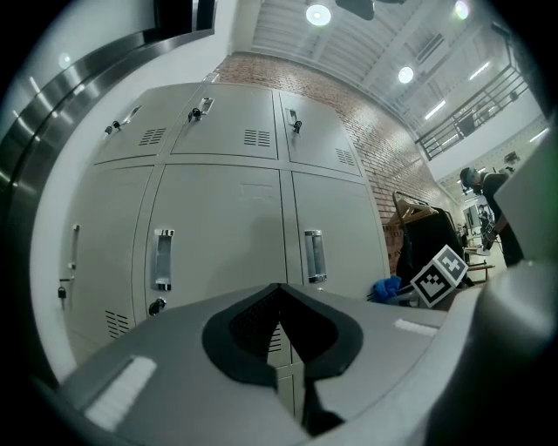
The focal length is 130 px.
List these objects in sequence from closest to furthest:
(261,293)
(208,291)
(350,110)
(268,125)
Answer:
(261,293) → (208,291) → (268,125) → (350,110)

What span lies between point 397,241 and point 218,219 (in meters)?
1.487

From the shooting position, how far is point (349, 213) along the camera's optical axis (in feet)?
1.059

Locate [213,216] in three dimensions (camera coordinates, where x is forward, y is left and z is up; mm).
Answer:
(232, 124, 10)

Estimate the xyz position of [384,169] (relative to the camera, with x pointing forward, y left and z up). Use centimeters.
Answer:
(144.0, -143.4, 71.5)

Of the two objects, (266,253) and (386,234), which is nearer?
(266,253)

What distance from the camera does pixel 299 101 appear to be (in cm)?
44.7

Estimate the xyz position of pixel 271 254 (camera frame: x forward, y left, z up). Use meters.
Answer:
(0.240, 0.014, -0.062)

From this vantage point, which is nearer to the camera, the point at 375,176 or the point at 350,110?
the point at 375,176

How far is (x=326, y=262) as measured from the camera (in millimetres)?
266

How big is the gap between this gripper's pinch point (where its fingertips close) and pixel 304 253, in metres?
0.155

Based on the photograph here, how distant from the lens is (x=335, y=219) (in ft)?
0.997

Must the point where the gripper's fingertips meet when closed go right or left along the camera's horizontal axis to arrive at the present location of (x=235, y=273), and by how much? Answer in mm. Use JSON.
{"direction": "left", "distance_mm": 84}

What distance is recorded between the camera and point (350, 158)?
1.343ft

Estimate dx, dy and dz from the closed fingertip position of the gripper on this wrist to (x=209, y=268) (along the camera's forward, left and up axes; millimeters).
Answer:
(95, 128, -28)

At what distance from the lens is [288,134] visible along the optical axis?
35.1 cm

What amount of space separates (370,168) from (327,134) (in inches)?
51.38

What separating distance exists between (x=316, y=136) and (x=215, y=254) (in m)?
0.455

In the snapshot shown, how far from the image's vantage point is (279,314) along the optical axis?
0.100 meters

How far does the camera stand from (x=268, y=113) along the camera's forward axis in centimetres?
36.4

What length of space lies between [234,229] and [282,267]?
0.113m

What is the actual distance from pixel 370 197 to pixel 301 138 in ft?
0.942

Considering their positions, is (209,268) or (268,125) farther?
(268,125)

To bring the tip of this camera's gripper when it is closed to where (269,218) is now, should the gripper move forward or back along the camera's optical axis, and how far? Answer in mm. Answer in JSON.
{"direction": "forward", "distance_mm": 150}

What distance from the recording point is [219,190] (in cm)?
24.9

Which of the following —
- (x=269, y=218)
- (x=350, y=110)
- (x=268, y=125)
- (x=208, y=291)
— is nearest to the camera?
(x=208, y=291)

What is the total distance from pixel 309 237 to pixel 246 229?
12.9cm
